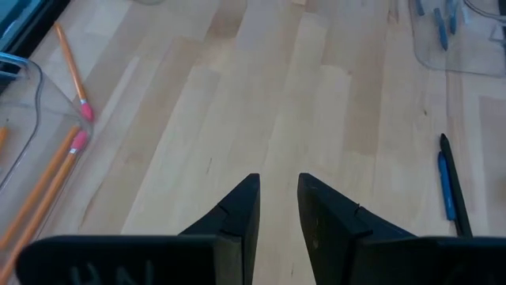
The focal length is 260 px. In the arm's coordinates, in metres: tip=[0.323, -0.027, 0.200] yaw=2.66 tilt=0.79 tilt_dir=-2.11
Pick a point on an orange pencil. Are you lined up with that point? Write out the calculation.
Orange pencil: pixel (80, 139)
Going straight down, the gripper lands at: (255, 238)
Offset right in the picture ≈ -0.230 m
Offset up in the picture ≈ 0.120 m
Picture right, in the arm's axes = (cos(yaw), sin(yaw)) = (cos(2.66), sin(2.66)) = (-0.886, 0.463)
Picture up, in the arm's axes = (-sin(yaw), cos(yaw)) = (-0.463, -0.886)
Move = offset right * picture right + offset up * picture up = -0.230 * (-0.886, 0.463) + 0.120 * (-0.463, -0.886) = (0.148, -0.213) m
Goal = tip + move = (0.323, -0.027) + (0.148, -0.213) = (0.471, -0.240) m
Length of the move = sqrt(0.148^2 + (-0.213)^2) = 0.259 m
Lined up (within 0.02 m)? 0.259 >= 0.02, so no
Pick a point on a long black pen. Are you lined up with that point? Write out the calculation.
Long black pen: pixel (462, 225)
Going straight down, the gripper lands at: (255, 238)
Offset right in the picture ≈ 0.249 m
Offset up in the picture ≈ 0.014 m
Picture right, in the arm's axes = (cos(yaw), sin(yaw)) = (cos(2.66), sin(2.66)) = (-0.886, 0.463)
Picture up, in the arm's axes = (-sin(yaw), cos(yaw)) = (-0.463, -0.886)
Move = offset right * picture right + offset up * picture up = 0.249 * (-0.886, 0.463) + 0.014 * (-0.463, -0.886) = (-0.227, 0.103) m
Goal = tip + move = (0.323, -0.027) + (-0.227, 0.103) = (0.096, 0.076) m
Length of the move = sqrt((-0.227)^2 + 0.103^2) = 0.249 m
Lined up (within 0.02 m)? 0.249 >= 0.02, so no
